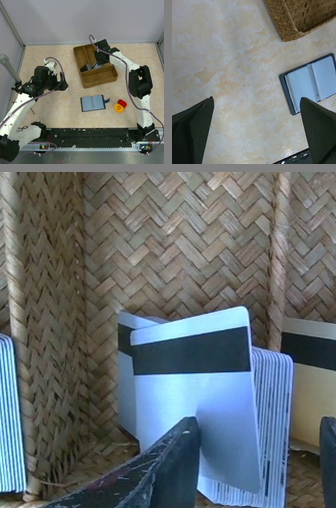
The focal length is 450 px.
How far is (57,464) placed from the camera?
181mm

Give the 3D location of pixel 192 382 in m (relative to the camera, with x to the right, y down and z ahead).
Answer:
(0.009, 0.014, 0.151)

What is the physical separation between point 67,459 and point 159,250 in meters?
0.095

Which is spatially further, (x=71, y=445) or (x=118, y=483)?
(x=71, y=445)

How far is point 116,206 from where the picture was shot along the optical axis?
0.205 meters

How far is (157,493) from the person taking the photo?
8.9cm

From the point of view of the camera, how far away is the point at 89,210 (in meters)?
0.206

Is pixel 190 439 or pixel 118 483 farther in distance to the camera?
pixel 190 439

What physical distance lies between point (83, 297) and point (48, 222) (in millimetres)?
39

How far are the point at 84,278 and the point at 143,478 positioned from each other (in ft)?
0.438

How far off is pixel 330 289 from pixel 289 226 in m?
0.033

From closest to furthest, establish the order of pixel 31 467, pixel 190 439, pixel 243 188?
pixel 190 439 → pixel 31 467 → pixel 243 188

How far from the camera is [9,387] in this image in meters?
0.164

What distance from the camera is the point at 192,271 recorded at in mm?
202

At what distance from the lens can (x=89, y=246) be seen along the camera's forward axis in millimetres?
209

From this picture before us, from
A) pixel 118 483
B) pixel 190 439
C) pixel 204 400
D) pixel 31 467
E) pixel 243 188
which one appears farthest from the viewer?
pixel 243 188

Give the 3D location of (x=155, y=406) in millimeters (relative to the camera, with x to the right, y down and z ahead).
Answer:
(-4, 25, 168)

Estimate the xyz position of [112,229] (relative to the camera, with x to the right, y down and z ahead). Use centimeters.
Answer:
(-2.3, -4.8, 20.7)

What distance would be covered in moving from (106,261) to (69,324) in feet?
0.110

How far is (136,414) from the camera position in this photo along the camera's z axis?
18.0 centimetres

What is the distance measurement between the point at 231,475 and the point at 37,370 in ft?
0.261

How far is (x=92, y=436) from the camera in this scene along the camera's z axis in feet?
0.694

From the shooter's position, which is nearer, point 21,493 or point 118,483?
point 118,483
